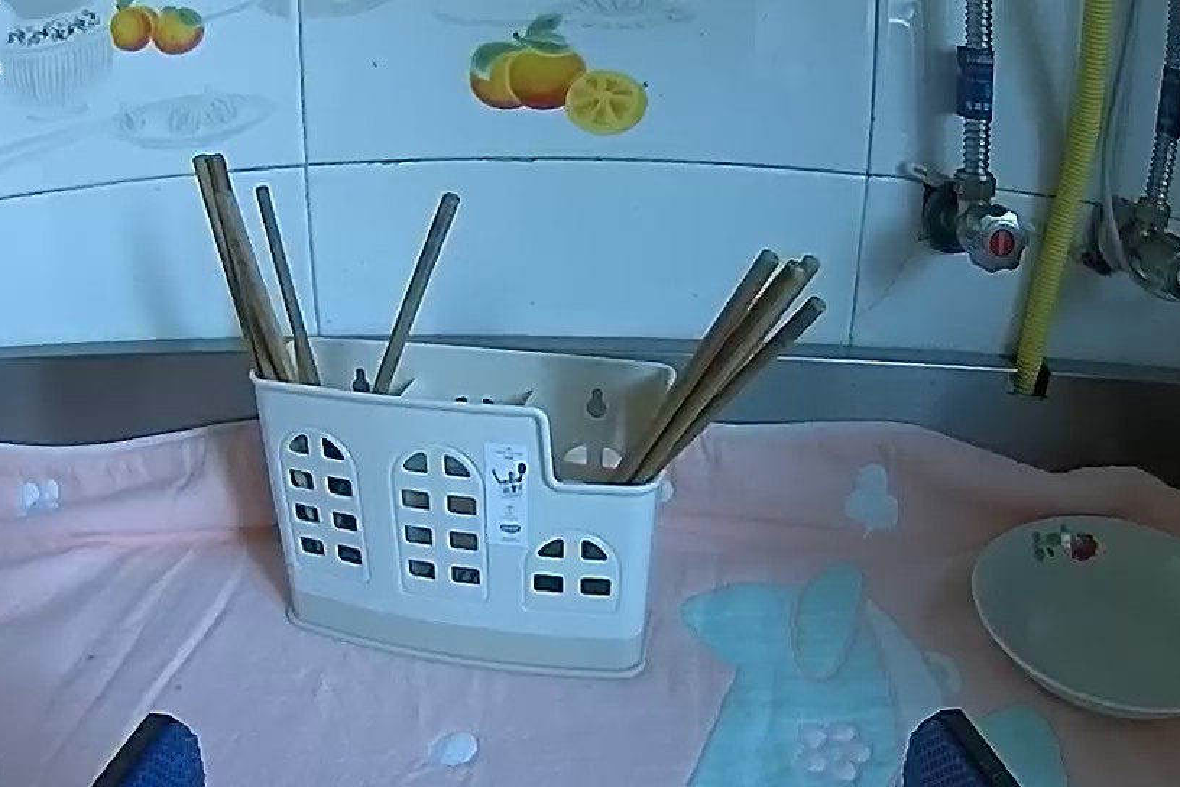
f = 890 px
Question: What's the actual width across the white utensil holder?
Answer: Around 0.188 metres.

Question: How far back from the lens is the small white dish?
Answer: Around 0.427 metres.

Question: How far are the white utensil holder seen at (408, 518) and the small white dish seen at (1131, 624) from each other?
Answer: Around 0.406 metres.

